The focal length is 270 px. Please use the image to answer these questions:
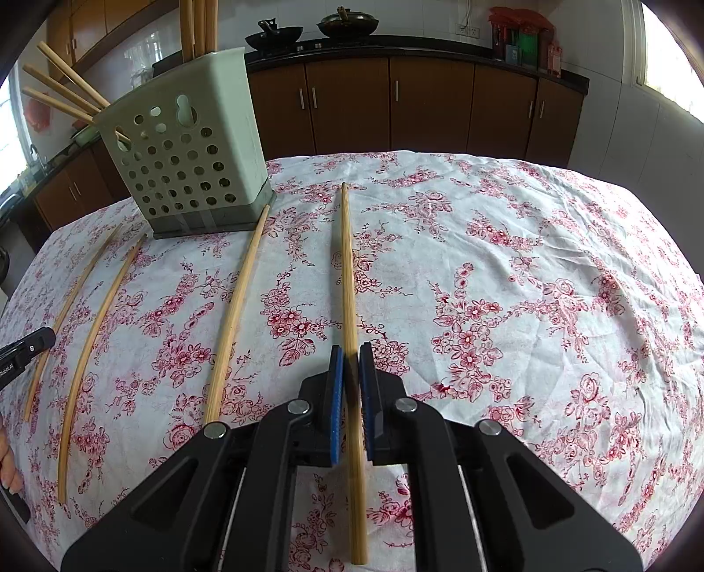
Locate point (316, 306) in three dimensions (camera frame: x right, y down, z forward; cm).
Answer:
(-2.0, 1.2, 15.5)

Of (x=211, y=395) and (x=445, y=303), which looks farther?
(x=445, y=303)

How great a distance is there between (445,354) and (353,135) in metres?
1.327

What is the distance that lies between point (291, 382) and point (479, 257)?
14.5 cm

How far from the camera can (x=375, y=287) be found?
0.163 metres

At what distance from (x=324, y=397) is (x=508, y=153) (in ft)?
5.358

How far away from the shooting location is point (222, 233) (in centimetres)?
21.1

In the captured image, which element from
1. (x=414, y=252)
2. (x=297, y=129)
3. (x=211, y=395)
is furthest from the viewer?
(x=297, y=129)

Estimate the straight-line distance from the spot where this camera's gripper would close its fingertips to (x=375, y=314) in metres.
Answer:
0.032

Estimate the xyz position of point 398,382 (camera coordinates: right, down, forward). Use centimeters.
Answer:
(1.7, 3.5, 9.3)

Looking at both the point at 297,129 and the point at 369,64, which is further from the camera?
the point at 297,129

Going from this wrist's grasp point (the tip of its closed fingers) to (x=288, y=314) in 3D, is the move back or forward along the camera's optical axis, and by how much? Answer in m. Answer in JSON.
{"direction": "forward", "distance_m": 0.023}

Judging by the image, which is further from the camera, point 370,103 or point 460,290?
point 370,103

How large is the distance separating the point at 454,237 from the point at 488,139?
138.9 cm

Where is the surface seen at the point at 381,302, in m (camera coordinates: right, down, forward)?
(0.017, 0.010, 0.155)

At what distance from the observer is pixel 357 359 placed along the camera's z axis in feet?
0.417

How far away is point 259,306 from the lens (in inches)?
6.21

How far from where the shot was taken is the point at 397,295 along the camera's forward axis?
6.20 inches

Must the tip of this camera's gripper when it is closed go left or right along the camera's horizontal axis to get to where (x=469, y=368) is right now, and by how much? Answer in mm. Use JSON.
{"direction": "right", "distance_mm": 58}

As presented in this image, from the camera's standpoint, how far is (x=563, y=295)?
14.6 cm

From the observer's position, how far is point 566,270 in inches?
6.35

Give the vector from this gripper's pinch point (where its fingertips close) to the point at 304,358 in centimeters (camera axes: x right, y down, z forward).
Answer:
(-2.5, 0.1, 0.5)

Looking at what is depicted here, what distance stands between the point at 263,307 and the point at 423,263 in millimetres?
105

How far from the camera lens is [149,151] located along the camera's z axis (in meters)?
0.147

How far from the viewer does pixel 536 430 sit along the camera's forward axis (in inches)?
3.75

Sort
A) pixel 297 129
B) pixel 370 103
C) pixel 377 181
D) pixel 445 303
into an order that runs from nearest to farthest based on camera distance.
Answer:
pixel 445 303 < pixel 377 181 < pixel 370 103 < pixel 297 129

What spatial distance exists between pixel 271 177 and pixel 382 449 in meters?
0.277
